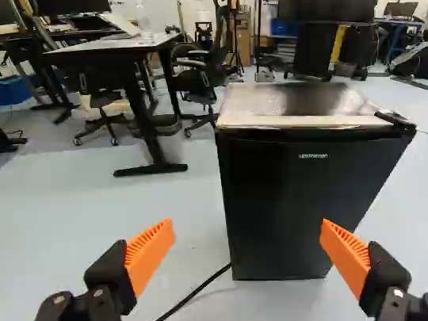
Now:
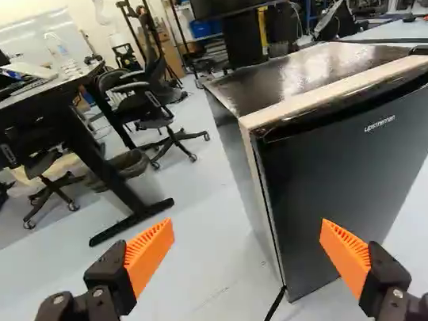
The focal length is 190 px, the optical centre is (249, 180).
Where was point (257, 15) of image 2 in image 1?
[336, 30]
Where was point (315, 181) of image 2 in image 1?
[258, 179]
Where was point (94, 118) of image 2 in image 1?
[159, 77]
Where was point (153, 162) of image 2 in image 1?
[187, 130]
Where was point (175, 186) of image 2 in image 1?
[195, 157]
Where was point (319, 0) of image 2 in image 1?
[410, 34]
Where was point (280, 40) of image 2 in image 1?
[349, 61]
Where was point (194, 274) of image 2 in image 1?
[175, 227]
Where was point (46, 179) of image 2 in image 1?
[103, 112]
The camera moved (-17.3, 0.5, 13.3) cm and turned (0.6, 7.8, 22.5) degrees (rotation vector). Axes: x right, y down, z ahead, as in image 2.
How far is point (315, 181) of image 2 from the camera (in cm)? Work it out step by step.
In image 1: (258, 179)
Lens distortion: small
Corrected for the turn = (258, 179) rotated by (-0.6, -7.8, -22.5) degrees = (232, 183)
Shift in x = 232 - 315 = -83 px
Pixels from centre = 232 - 249 = -17 px
Depth = (focal length * move right - pixels from centre * move ahead) / shift = (190 * (-17.3) - (-17) * 13.3) / (-83) = (-3287 - (-226.1)) / (-83) = -3060.9 / (-83) = 36.9 cm
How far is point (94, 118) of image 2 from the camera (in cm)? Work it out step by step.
In image 1: (159, 77)
Lens distortion: small
Corrected for the turn = (159, 77) rotated by (-0.6, -7.8, -22.5) degrees = (90, 121)
Shift in x = 90 - 94 = -4 px, too small to triangulate
Estimated depth: about 314.2 cm
